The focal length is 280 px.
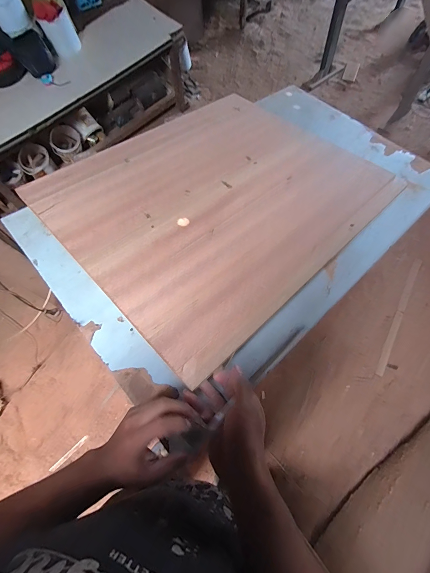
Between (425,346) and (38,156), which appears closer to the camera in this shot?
(425,346)

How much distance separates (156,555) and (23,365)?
1544 mm

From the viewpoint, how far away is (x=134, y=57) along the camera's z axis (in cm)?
170.7

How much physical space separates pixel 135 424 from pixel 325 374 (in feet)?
4.188

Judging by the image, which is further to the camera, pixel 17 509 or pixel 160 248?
pixel 160 248

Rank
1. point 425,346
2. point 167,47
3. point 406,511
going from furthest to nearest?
point 167,47
point 425,346
point 406,511

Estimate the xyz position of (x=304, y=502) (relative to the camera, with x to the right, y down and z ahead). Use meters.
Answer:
(0.359, 0.870, 1.128)

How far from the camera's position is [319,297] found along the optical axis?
0.670 metres

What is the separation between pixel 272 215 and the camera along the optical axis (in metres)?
0.629

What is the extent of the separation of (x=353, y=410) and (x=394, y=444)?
194 mm

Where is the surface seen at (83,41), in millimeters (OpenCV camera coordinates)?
(-790, -1475, 1681)

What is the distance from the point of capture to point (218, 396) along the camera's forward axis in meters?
0.443

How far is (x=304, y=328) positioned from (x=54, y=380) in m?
1.359

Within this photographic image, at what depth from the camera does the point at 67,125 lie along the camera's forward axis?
1.783 m

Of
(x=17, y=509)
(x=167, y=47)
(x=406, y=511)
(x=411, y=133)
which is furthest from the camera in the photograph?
(x=411, y=133)

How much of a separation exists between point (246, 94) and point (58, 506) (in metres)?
2.601

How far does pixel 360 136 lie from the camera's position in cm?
99.7

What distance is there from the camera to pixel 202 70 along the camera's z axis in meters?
2.248

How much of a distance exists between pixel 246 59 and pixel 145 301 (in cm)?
258.0

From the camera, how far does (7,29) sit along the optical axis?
4.605 ft

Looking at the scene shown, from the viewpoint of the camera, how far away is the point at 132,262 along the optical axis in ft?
1.815

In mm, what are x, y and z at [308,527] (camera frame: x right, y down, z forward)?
(361, 929, 1079)
